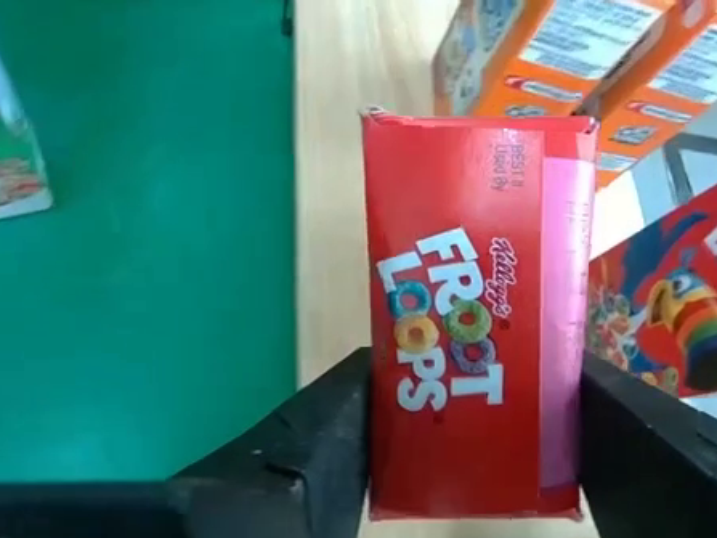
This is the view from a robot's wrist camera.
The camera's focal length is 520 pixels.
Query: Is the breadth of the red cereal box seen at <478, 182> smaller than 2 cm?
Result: No.
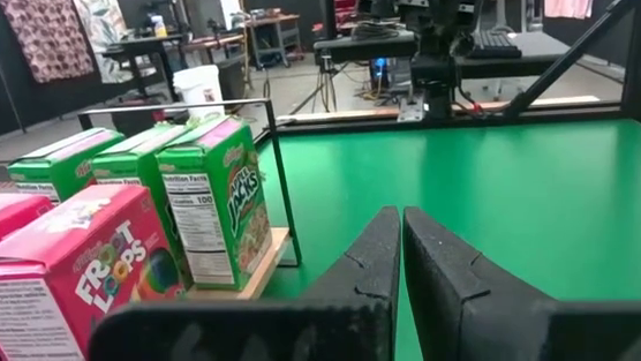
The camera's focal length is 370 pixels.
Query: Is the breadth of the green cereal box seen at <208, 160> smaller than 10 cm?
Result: Yes.
